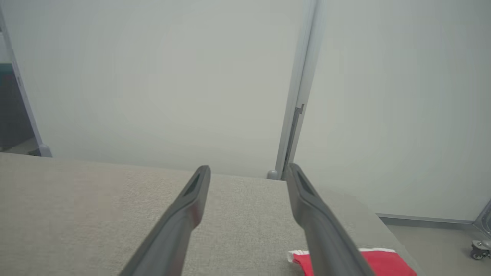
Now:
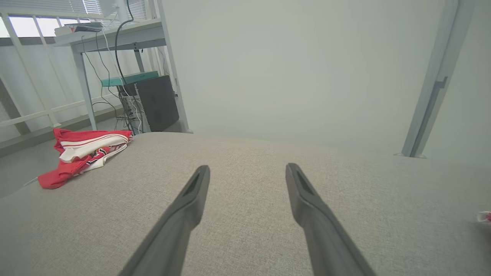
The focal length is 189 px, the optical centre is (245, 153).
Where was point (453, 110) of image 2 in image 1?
[310, 133]
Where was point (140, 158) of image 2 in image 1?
out of view
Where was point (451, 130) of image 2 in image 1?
[310, 149]
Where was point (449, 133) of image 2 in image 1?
[309, 152]
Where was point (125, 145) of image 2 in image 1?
out of view
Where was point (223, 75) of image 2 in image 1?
[84, 78]
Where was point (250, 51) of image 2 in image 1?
[116, 54]
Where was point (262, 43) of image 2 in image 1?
[131, 47]
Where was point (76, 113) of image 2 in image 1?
out of view
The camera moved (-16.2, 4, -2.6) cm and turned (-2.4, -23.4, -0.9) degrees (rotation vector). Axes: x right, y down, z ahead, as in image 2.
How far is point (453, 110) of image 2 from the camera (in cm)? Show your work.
In image 1: (310, 133)
Lens distortion: too large to triangulate
Depth ~ 56.0 cm
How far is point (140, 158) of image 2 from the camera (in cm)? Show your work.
In image 1: out of view, so can't triangulate
Depth ~ 46.6 cm
